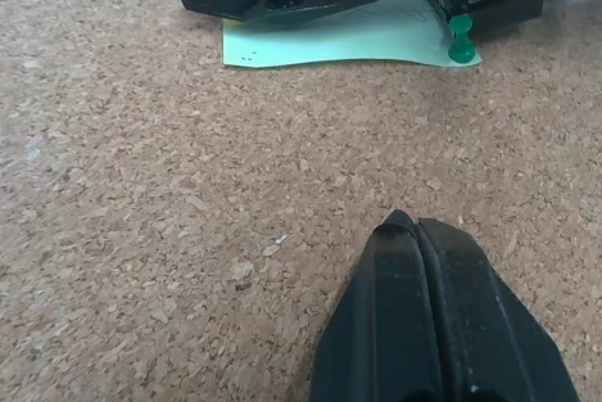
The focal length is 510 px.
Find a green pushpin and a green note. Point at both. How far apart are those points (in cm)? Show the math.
Green pushpin: pixel (464, 52), depth: about 14.8 cm
Green note: pixel (401, 27), depth: about 15.6 cm
Difference across the image: about 2.1 cm
Depth difference = 15.6 - 14.8 = 0.8 cm
Distance = sqrt(difference across the image^2 + depth difference^2) = sqrt(2.1^2 + 0.8^2) = 2.2 cm
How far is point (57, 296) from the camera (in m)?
0.09
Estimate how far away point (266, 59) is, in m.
0.14
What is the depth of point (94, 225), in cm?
9.9
